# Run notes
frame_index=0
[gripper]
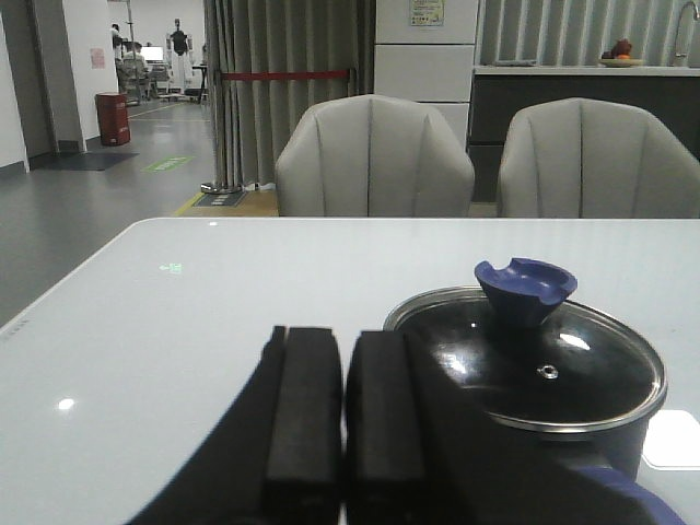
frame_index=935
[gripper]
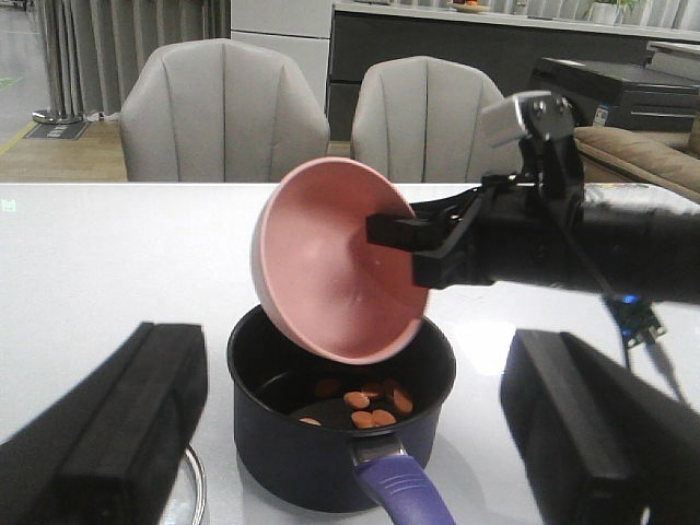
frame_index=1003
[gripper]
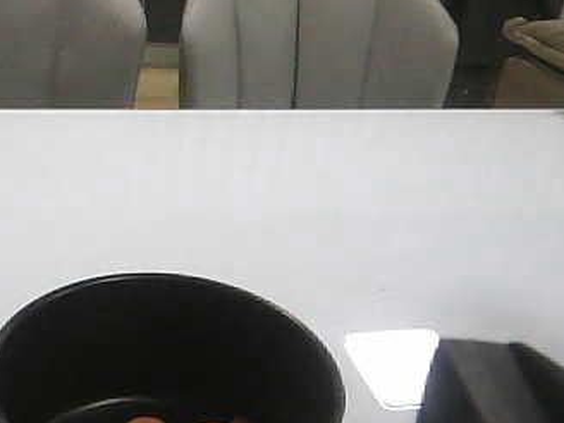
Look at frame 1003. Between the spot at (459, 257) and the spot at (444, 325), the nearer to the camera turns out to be the spot at (444, 325).
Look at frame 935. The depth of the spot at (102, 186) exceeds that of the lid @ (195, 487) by 18.0 inches.
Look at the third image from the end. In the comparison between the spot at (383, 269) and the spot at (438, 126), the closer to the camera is the spot at (383, 269).
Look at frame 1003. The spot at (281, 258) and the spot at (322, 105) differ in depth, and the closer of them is the spot at (281, 258).
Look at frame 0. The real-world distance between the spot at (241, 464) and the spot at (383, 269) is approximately 24.7 inches.
